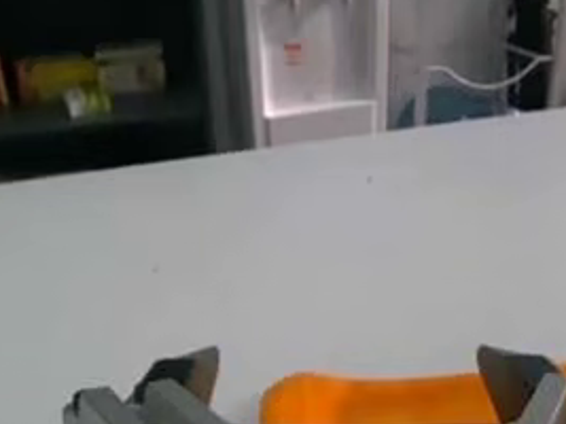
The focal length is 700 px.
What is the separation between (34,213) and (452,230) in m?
0.23

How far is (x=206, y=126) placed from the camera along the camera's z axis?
155.1 cm

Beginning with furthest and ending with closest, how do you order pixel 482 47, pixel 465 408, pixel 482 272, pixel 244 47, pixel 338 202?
pixel 482 47 > pixel 244 47 > pixel 338 202 > pixel 482 272 > pixel 465 408

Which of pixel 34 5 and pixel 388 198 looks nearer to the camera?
pixel 388 198

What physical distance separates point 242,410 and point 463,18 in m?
1.76

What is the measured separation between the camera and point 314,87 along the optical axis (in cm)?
146.8

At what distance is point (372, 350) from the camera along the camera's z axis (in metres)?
0.28

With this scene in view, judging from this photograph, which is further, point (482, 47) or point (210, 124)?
point (482, 47)

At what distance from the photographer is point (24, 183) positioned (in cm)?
43.4

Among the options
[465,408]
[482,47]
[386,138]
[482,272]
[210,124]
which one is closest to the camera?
[465,408]

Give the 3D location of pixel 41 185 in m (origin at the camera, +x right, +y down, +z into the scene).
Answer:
(-0.145, -0.016, 0.429)

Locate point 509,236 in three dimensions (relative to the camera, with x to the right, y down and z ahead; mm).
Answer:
(116, 12, 349)

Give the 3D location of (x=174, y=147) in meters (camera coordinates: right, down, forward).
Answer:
(-0.243, -0.148, 1.606)

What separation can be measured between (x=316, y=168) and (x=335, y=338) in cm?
16.0

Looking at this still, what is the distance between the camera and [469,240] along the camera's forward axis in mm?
347

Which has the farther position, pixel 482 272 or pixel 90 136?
pixel 90 136

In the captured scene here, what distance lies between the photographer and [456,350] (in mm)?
277

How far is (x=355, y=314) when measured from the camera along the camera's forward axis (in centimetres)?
30.2

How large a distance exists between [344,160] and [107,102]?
3.764 feet

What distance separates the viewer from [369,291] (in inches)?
12.40

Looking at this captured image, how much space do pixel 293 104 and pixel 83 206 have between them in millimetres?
1098

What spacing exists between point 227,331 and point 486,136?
246mm

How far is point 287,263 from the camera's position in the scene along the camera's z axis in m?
0.34
